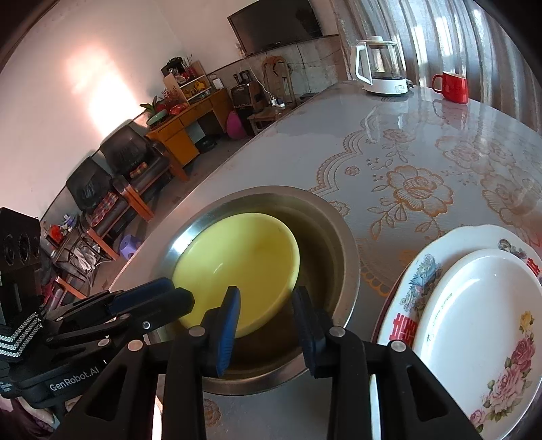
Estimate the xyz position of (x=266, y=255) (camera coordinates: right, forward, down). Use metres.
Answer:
(0.000, 0.190, 0.017)

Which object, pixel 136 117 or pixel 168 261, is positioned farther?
pixel 136 117

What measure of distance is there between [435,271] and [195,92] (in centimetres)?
327.1

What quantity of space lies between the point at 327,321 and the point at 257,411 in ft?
0.350

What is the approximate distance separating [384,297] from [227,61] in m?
2.883

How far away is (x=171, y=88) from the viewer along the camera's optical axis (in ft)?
6.823

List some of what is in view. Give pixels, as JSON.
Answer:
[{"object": "white plates", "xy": [474, 304]}]

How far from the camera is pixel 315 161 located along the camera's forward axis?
283 mm

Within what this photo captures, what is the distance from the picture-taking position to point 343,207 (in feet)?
0.697

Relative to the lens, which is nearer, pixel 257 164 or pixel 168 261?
pixel 168 261

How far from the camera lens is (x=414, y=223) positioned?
0.549ft

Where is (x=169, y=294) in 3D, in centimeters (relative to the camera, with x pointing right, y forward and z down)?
(-6.1, 11.8, 3.7)

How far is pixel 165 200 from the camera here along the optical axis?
2235mm

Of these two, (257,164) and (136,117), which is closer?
(257,164)

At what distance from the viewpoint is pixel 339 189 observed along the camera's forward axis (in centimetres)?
23.2

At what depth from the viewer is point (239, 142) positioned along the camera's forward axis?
246.8cm

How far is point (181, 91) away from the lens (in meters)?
2.114

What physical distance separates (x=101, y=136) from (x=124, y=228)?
4.461 ft
